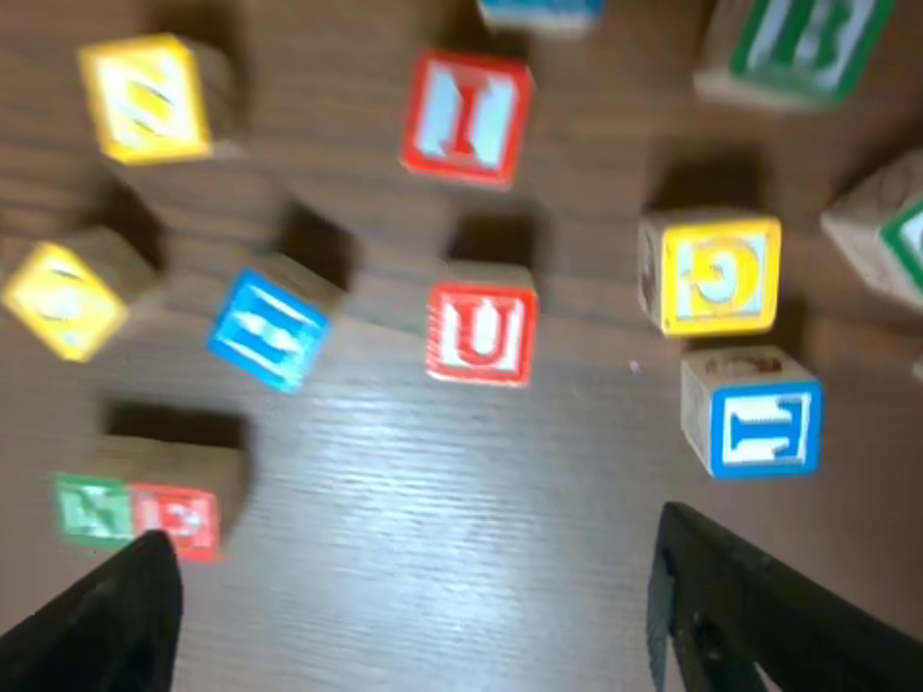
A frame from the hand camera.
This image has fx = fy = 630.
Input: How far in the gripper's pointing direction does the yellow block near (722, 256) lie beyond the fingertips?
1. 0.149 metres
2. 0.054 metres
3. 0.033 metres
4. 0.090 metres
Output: 4
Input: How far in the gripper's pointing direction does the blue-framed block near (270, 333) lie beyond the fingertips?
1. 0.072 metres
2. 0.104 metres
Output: 2
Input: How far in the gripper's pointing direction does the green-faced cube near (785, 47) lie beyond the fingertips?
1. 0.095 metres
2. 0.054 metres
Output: 1
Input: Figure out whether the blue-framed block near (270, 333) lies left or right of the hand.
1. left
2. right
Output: 1
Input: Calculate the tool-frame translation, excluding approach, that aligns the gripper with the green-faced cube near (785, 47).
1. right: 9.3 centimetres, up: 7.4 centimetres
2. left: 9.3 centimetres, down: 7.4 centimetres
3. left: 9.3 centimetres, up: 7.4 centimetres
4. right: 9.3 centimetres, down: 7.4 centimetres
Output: 1
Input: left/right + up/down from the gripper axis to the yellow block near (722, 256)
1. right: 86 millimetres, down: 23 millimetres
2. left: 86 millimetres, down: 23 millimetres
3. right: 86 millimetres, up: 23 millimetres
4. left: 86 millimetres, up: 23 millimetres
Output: 3
